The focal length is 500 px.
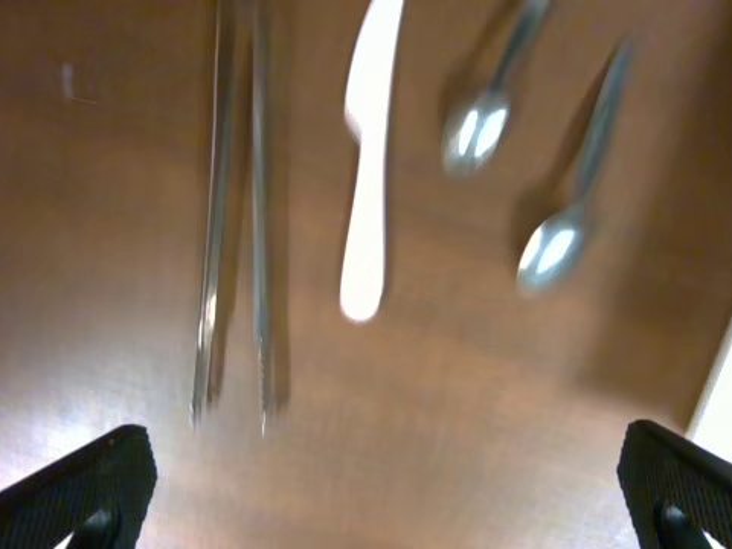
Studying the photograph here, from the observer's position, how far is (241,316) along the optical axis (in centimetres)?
28.0

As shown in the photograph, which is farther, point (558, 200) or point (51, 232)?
point (51, 232)

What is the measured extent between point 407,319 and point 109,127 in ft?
0.64

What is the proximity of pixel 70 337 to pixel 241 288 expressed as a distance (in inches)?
4.24

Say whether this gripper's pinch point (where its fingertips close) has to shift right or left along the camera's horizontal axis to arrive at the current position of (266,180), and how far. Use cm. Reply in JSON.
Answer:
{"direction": "left", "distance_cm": 5.7}

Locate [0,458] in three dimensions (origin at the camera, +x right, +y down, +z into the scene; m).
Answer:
(-0.221, 0.112, 0.308)

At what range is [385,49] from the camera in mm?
251

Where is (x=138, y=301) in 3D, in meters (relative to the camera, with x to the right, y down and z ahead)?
(-0.129, 0.015, 0.286)

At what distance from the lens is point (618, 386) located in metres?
0.26

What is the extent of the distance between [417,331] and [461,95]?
0.413 ft

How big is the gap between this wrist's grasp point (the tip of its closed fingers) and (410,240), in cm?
17.8

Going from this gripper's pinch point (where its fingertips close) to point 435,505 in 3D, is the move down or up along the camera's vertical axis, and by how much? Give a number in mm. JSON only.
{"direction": "down", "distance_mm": 97}

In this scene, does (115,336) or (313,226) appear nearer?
(313,226)

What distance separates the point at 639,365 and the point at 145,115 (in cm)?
29.9

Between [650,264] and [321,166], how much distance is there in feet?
0.59

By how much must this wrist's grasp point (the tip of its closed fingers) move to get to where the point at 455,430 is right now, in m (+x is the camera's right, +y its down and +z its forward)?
(0.046, 0.053, 0.177)

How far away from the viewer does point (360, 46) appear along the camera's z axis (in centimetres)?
25.2

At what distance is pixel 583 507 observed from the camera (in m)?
0.27

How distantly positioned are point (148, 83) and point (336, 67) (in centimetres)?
10.3

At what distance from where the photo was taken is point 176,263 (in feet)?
0.92

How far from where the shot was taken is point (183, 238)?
27.9 cm

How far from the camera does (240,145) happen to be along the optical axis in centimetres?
26.9

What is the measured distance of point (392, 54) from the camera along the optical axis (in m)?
0.25

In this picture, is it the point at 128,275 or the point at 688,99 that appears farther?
the point at 128,275

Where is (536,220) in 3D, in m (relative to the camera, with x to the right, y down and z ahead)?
(0.089, -0.028, 0.254)
